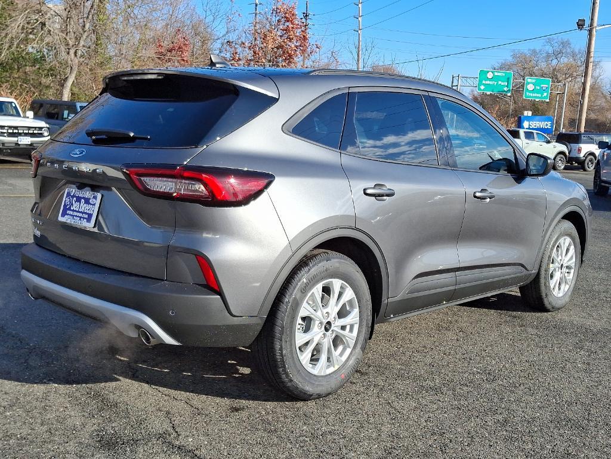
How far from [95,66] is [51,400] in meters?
26.8

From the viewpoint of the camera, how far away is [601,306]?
5781 mm

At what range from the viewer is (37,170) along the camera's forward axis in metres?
3.84

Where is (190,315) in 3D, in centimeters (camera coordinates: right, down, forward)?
(-54, 40, 309)

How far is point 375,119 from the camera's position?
3.94 meters

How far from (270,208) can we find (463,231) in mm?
1715

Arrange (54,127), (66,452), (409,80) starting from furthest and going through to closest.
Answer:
(54,127) → (409,80) → (66,452)

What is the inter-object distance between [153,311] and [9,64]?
2864cm

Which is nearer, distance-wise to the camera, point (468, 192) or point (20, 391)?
point (20, 391)

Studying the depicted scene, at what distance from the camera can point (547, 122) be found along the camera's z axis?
1812 inches

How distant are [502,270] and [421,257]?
107cm

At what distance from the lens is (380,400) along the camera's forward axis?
360cm

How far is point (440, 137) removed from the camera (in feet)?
14.2

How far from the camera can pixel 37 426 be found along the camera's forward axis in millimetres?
3146

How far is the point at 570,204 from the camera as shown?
5.41 meters

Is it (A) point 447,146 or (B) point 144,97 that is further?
(A) point 447,146

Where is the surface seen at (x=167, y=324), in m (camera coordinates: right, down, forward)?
(-0.65, 0.44, 3.11)

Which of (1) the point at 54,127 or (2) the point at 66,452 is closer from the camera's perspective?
(2) the point at 66,452

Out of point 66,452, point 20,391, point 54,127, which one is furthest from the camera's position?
point 54,127

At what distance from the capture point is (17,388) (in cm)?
354

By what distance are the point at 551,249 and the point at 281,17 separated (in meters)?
26.6

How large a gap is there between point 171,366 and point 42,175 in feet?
4.41

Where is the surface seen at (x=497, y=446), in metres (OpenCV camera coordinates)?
(0.91, 1.03, 3.15)
